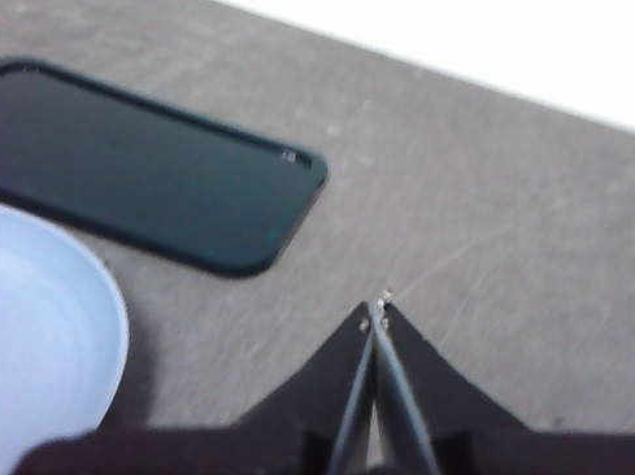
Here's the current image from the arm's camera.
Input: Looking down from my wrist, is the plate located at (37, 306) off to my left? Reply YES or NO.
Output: YES
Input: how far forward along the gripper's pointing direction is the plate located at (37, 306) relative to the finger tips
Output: Close to 0.133m.
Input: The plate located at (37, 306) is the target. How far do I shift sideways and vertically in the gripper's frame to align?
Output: Move 0.157m left and 0.070m down.
